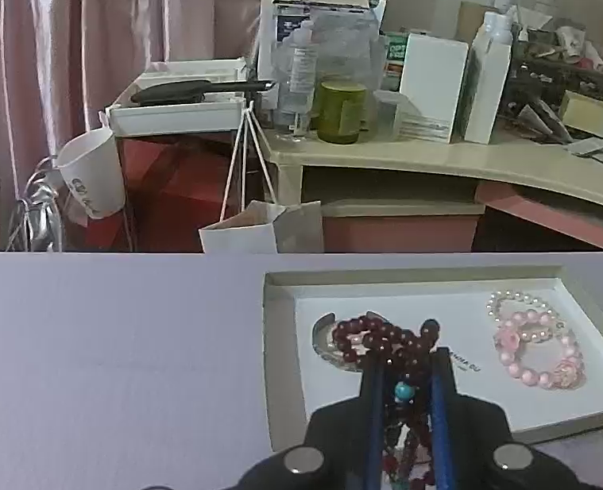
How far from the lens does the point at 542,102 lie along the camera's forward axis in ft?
3.177

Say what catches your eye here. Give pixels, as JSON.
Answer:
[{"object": "dark red bead strand", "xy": [401, 354]}]

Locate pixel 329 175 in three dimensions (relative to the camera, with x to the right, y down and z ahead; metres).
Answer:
(0.047, -0.121, 0.850)

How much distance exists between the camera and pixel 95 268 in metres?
0.469

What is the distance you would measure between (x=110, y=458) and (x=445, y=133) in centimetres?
76.6

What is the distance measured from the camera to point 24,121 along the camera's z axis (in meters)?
0.972

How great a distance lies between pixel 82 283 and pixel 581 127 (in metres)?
0.997

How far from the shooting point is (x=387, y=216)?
84.4cm

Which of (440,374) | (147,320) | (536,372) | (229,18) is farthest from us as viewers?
(229,18)

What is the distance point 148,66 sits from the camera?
100.5cm

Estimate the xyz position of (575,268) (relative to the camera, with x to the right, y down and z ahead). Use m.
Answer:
(0.310, 0.027, 0.494)

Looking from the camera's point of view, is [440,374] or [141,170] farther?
[141,170]

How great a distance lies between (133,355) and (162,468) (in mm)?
110

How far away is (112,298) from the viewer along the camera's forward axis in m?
0.432

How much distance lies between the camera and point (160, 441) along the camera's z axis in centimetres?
30.4

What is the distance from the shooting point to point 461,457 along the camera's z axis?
75 mm

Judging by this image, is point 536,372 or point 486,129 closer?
point 536,372

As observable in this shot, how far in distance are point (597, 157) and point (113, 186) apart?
912 mm
